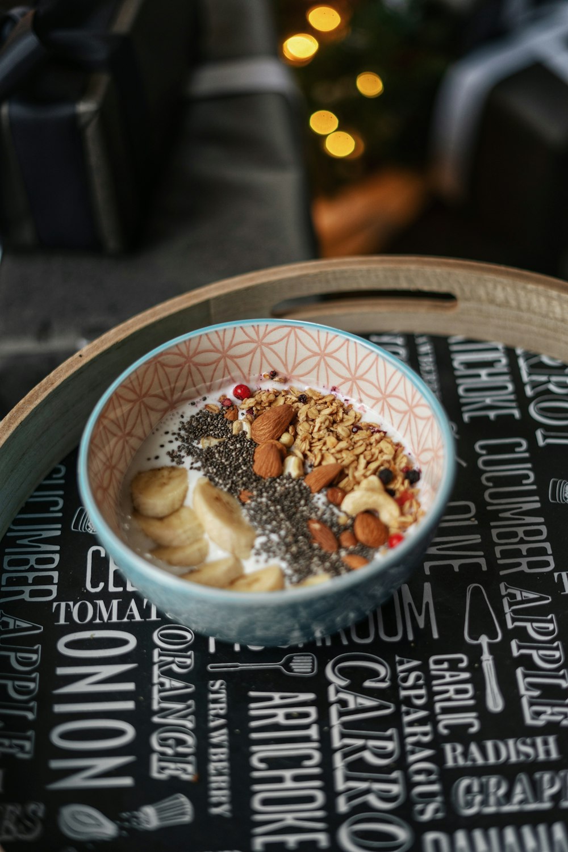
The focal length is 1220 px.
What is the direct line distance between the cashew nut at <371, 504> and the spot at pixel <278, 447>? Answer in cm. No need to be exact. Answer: 5 cm
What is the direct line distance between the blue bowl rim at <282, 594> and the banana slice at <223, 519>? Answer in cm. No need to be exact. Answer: 6 cm
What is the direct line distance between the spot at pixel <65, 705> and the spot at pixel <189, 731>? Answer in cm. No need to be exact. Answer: 5 cm
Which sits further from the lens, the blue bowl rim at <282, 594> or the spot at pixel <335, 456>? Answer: the spot at pixel <335, 456>
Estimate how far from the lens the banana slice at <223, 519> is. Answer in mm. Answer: 491 mm
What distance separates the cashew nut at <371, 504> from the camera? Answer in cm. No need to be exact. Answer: 50 cm
